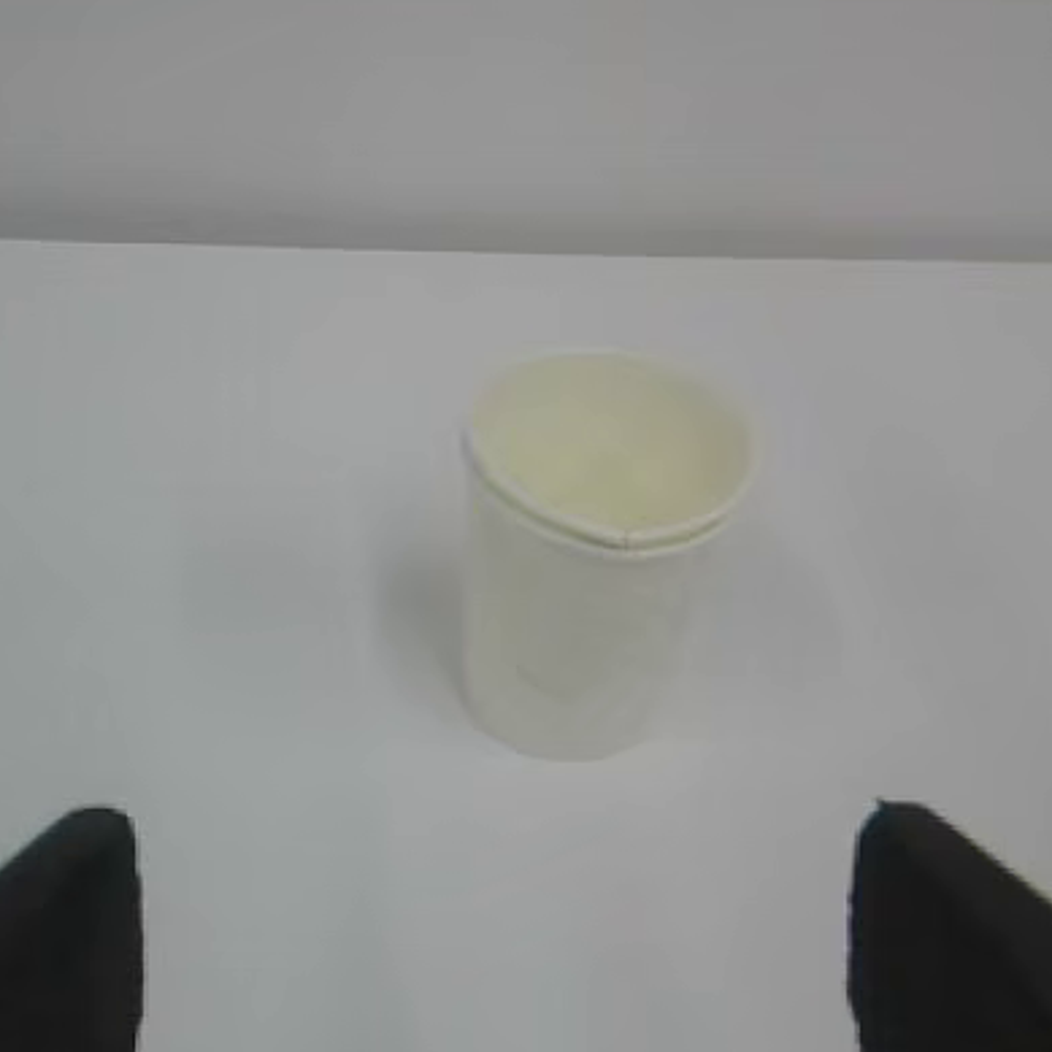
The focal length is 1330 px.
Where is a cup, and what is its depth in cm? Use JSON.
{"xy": [609, 463], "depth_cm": 34.6}
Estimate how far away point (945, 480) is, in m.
0.458
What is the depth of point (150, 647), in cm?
35.9
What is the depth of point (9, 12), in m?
0.487
